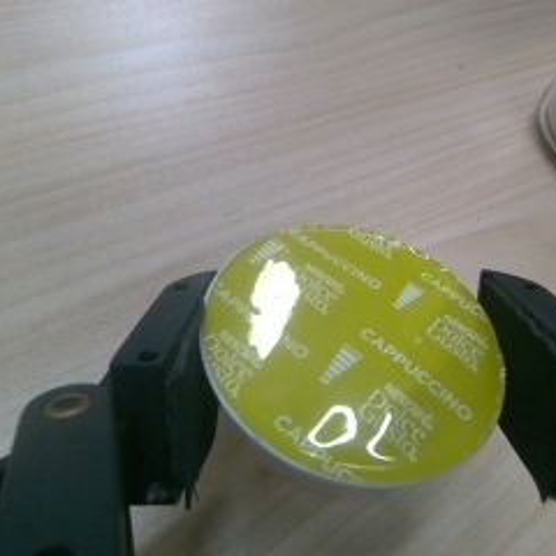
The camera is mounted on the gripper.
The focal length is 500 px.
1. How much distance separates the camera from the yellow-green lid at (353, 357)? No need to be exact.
About 3 inches.
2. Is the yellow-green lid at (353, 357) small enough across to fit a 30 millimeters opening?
No.
